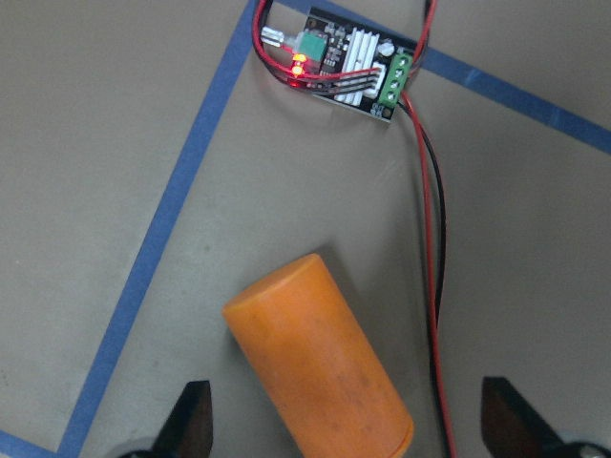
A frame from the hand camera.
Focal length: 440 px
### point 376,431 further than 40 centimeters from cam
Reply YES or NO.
NO

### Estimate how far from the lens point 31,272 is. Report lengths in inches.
7.9

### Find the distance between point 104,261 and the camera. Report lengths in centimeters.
20.1

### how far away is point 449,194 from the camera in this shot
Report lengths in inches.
8.0

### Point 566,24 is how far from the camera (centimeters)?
19.9

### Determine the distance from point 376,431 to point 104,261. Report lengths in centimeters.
13.8

